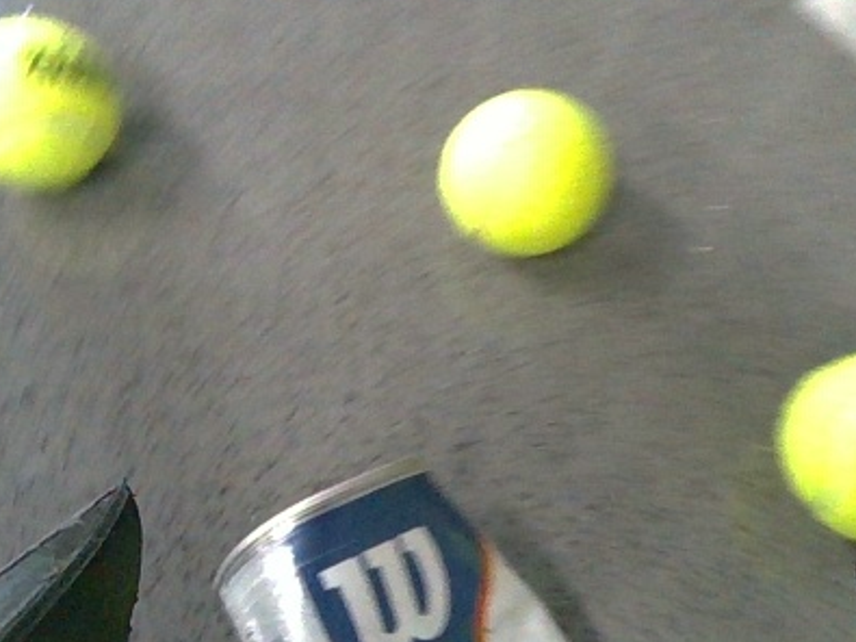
**Question:** How far left or right of the fingertips is the tennis ball at (529, 157)? Use a full sentence.
**Answer:** I need to move sideways to line up with the tennis ball at (529, 157), and the move is 0.034 meters right.

**Question:** Determine if the end effector, advanced 0.11 meters along its pointing direction, would still be short of the tennis ball at (529, 157).
**Answer:** Yes.

